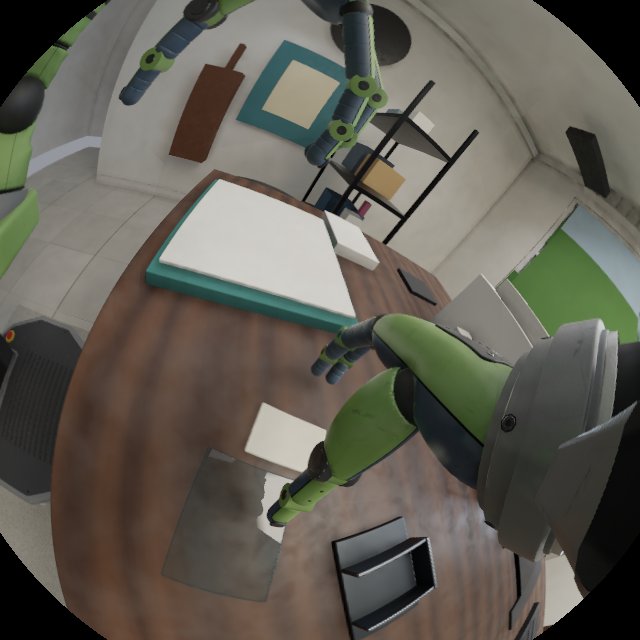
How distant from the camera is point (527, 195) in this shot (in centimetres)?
157.3

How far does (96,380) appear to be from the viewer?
12.1 centimetres

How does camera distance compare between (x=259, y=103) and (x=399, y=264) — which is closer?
(x=399, y=264)

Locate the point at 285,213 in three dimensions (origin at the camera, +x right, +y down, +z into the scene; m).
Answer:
(-0.070, -0.215, 0.430)

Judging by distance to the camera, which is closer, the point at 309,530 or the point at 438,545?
the point at 309,530

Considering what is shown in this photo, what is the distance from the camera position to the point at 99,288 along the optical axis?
32.28 inches

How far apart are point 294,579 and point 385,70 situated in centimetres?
239.0

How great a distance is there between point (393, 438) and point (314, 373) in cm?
14.7

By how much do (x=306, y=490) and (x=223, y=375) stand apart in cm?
13.4

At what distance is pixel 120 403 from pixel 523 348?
1.829 feet

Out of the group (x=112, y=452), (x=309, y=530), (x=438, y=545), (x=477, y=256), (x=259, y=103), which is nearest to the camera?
(x=112, y=452)

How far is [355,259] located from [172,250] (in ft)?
1.262

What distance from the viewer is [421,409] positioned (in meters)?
0.063

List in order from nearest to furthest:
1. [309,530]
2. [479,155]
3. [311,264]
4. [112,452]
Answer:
[112,452] < [309,530] < [311,264] < [479,155]

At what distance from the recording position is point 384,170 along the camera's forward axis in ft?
3.292

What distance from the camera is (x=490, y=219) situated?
2.037 meters

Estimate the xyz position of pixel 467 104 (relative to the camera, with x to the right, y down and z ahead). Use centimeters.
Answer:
(135.4, -197.8, 113.7)

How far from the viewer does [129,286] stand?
188mm

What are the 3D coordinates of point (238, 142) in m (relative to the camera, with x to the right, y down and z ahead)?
(-0.646, -1.407, 1.378)

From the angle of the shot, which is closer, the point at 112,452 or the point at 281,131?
the point at 112,452

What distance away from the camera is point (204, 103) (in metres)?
0.963

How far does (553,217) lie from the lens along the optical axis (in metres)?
1.313

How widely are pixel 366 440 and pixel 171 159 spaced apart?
2251 mm
